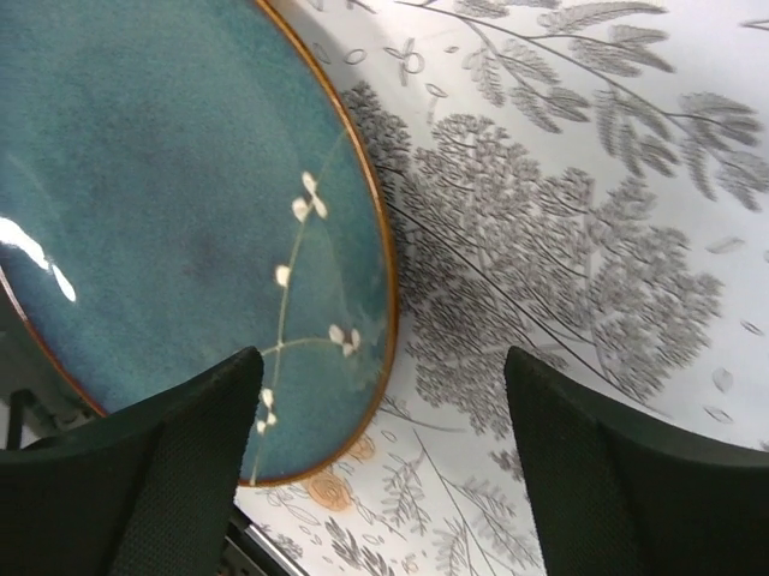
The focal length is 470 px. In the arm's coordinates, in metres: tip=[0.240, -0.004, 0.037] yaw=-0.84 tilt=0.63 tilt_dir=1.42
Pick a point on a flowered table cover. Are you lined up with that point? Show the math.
Flowered table cover: at (570, 149)
Where the gripper would land if lowered vertically: (402, 330)
Gap right in the picture ≈ 0.046 m
Gap up in the picture ≈ 0.061 m
Picture right, in the arm's axes = (cos(yaw), sin(yaw)) = (cos(-0.84), sin(-0.84)) = (0.667, -0.745)
Picture up, in the arm's axes = (-sin(yaw), cos(yaw)) = (0.745, 0.667)
Move = gap right * picture right + gap up * picture up = 0.046 * (0.667, -0.745) + 0.061 * (0.745, 0.667) = (0.076, 0.006) m
New position = tip + move = (0.240, -0.004) + (0.076, 0.006) = (0.316, 0.002) m
Distance to move = sqrt(0.076^2 + 0.006^2) = 0.076 m
Lined up (within 0.02 m)? 0.076 >= 0.02, so no
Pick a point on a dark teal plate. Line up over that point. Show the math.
Dark teal plate: at (194, 216)
Where the gripper would land if lowered vertically: (402, 330)
Gap right in the picture ≈ -0.092 m
Gap up in the picture ≈ 0.031 m
Picture right, in the arm's axes = (cos(yaw), sin(yaw)) = (cos(-0.84), sin(-0.84)) = (0.667, -0.745)
Picture up, in the arm's axes = (-sin(yaw), cos(yaw)) = (0.745, 0.667)
Move = gap right * picture right + gap up * picture up = -0.092 * (0.667, -0.745) + 0.031 * (0.745, 0.667) = (-0.038, 0.089) m
New position = tip + move = (0.240, -0.004) + (-0.038, 0.089) = (0.202, 0.085) m
Distance to move = sqrt((-0.038)^2 + 0.089^2) = 0.097 m
Lined up to begin with (within 0.02 m)? 0.097 >= 0.02, so no
